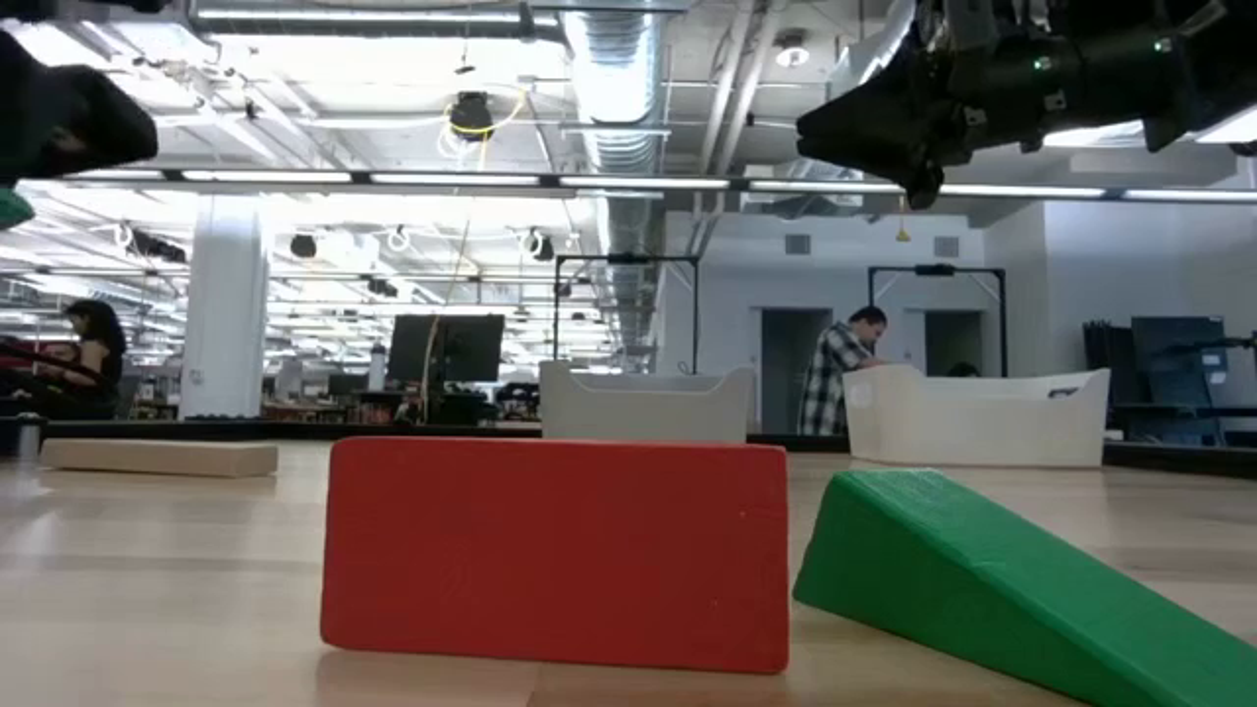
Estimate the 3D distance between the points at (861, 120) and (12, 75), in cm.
39.4
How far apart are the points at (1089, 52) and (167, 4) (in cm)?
45.5
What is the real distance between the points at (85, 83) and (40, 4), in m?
0.038
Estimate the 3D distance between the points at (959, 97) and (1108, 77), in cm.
9.6
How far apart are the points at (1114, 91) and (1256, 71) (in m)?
0.072
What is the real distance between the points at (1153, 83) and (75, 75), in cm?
53.0
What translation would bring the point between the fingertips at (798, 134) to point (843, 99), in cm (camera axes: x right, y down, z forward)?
2.0, -1.1, -3.0
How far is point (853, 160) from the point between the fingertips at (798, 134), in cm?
4.1
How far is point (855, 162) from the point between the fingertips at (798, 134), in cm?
4.3
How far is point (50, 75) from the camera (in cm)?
23.7
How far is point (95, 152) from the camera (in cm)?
29.2
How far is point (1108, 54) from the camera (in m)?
0.355
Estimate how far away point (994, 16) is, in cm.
31.1
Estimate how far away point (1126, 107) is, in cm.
36.5
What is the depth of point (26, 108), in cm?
23.5
